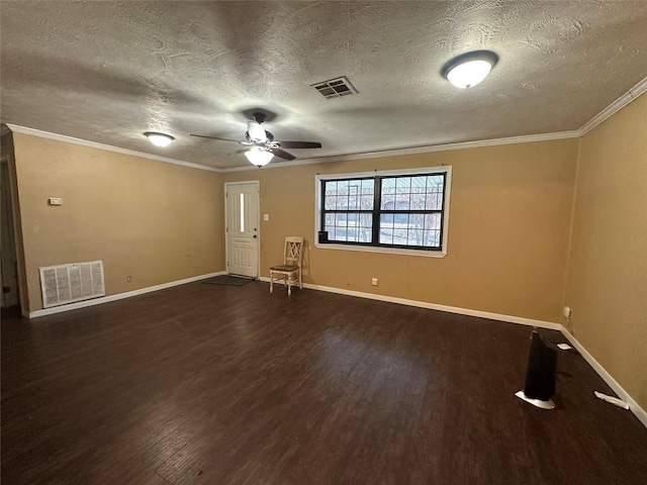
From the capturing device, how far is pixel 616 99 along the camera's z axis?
2275 mm

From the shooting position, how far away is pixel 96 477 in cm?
140

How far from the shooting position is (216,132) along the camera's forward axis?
3.36 m

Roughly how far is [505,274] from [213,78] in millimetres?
4087

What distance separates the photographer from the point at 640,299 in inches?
77.1

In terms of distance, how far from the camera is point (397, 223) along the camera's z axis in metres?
4.36

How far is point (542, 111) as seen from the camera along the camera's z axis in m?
2.57

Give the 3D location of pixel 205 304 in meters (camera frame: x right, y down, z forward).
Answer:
(-1.88, 0.99, 4.15)

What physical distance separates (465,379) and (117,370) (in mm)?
3163

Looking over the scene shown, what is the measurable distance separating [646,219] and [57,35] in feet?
13.7

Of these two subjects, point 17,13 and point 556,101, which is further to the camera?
point 556,101

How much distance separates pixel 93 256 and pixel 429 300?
5.28 metres

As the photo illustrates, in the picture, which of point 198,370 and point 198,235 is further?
point 198,235

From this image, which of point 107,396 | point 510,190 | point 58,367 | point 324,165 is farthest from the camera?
point 324,165

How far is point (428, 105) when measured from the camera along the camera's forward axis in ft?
8.09

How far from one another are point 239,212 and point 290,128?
3.21 meters

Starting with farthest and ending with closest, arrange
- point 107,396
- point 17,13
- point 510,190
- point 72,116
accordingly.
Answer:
point 510,190, point 72,116, point 107,396, point 17,13

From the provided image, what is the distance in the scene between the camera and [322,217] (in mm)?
5039

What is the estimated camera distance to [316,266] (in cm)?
505

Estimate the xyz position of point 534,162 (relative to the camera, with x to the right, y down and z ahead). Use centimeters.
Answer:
(273, -104, 336)

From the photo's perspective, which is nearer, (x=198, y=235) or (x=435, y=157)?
(x=435, y=157)

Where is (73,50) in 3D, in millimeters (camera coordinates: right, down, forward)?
(-1625, -1251, 1685)

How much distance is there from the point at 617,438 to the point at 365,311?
260 cm
